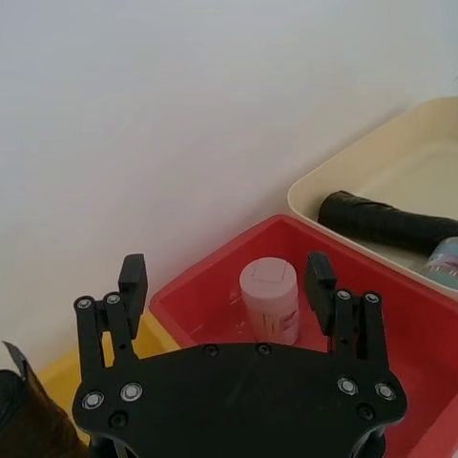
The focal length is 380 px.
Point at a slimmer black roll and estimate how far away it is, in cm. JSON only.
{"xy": [361, 218], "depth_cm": 42.0}
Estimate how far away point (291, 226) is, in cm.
39.5
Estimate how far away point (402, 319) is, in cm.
32.2
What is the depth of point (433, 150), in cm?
55.3
